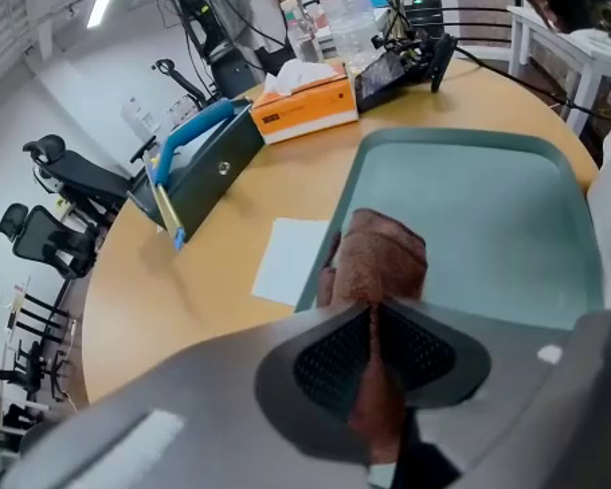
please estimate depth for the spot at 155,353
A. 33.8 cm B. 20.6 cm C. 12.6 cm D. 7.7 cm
B
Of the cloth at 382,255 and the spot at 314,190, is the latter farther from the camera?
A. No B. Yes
B
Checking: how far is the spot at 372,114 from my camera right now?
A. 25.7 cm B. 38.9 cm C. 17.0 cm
A
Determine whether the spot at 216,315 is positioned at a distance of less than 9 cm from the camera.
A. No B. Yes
A
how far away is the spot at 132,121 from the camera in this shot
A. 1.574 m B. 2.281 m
B
